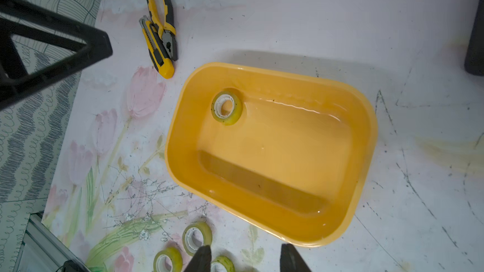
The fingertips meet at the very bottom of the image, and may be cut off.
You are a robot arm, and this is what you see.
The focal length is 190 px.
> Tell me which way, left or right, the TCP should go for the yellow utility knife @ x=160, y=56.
left
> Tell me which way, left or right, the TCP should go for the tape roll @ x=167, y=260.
left
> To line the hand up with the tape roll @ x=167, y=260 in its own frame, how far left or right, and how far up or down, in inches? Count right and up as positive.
(-5.3, -8.6)
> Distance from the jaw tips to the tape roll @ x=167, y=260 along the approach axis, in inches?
5.8
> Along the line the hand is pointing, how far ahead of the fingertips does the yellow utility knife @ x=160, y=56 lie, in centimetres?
33.0
